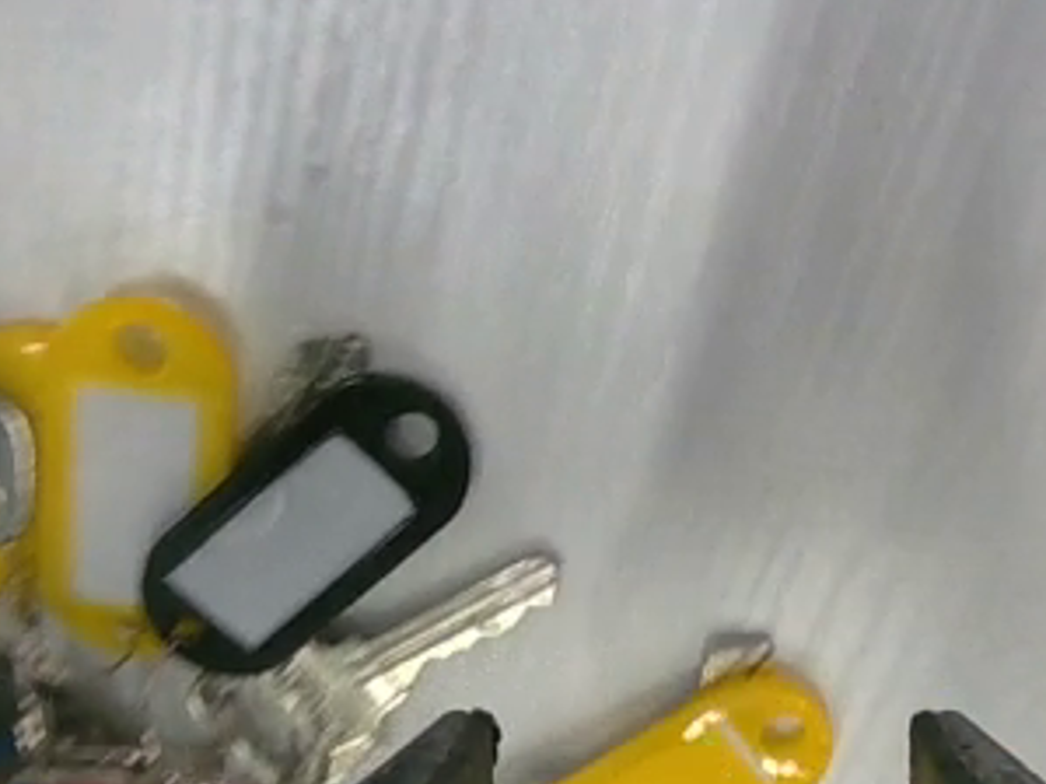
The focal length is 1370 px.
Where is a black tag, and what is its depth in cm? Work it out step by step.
Position in the image: (344, 491)
Edges: (249, 455), (365, 591)
Size in pixels = √((365 − 249)² + (591 − 455)²) = 179 px
Real size ≈ 2.2 cm
Distance = focal length × real size / size in pixels = 1370 × 2.2 / 179 = 16.8 cm
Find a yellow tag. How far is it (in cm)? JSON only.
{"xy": [732, 754], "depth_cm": 18.1}
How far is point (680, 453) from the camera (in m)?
0.167
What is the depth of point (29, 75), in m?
0.149
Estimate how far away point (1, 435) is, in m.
0.165
